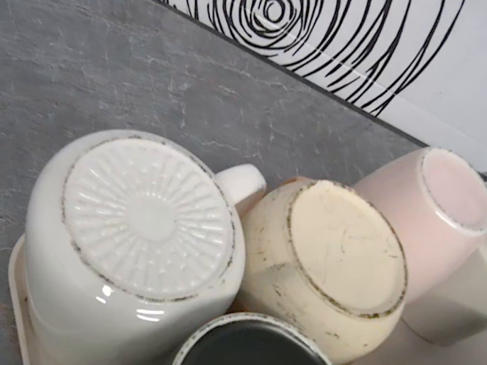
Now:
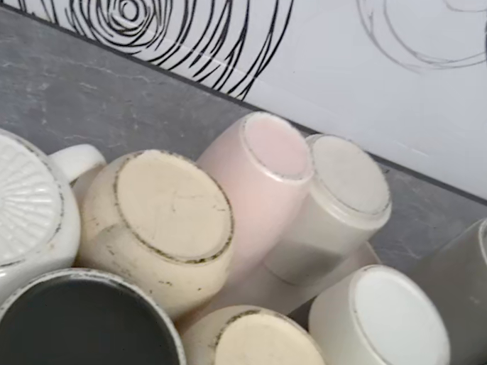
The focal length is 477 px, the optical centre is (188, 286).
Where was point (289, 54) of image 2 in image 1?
[441, 72]
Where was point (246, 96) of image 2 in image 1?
[381, 113]
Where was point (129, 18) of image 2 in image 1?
[272, 19]
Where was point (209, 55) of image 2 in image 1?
[350, 65]
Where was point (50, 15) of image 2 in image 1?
[191, 10]
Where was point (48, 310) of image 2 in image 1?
[226, 360]
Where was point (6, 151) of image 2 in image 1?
[180, 169]
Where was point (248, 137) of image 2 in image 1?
[426, 175]
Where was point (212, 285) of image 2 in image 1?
[377, 341]
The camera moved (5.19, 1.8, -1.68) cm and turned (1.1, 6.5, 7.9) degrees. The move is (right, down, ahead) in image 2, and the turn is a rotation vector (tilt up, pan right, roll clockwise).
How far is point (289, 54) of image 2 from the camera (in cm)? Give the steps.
Same point in image 1: (441, 72)
Lens distortion: small, but non-square pixels can throw off triangulation
Depth by eye ~ 49.0 cm
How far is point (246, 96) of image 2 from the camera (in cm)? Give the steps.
Same point in image 1: (381, 113)
Lens distortion: small, but non-square pixels can throw off triangulation
Depth by eye ~ 52.5 cm
